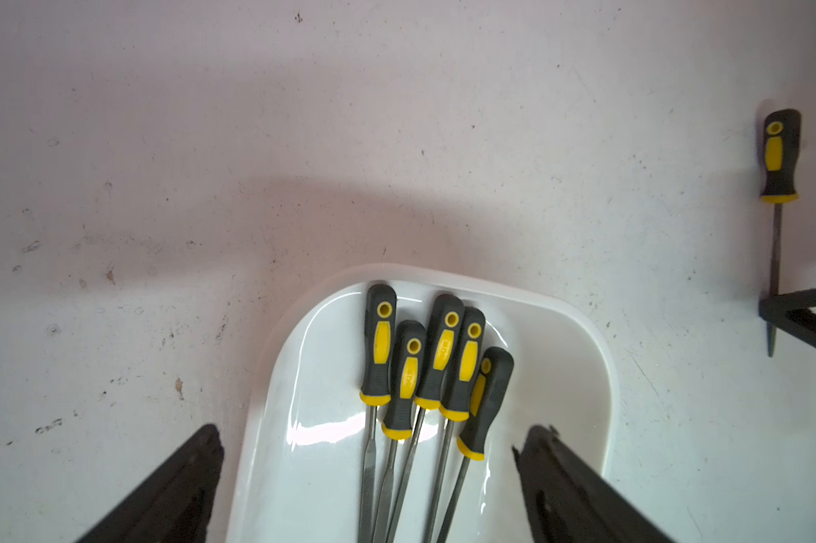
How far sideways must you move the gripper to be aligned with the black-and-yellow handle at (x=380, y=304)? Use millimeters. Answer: Right by 5 millimetres
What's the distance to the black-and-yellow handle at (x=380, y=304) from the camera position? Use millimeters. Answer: 181 millimetres
